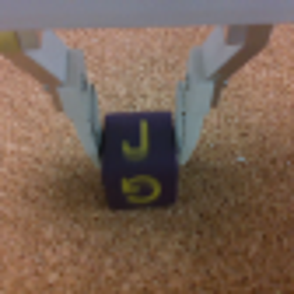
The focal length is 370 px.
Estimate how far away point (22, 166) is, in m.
0.204
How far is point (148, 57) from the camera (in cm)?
26.4
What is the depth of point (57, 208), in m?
0.186
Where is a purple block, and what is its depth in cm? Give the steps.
Position in the image: (141, 162)
Edges: (140, 113), (140, 204)
Size in pixels = 204 - 113 = 91 px
Real size ≈ 4.4 cm
Distance from the camera = focal length × real size / size in pixels = 370 × 4.4 / 91 = 17.9 cm
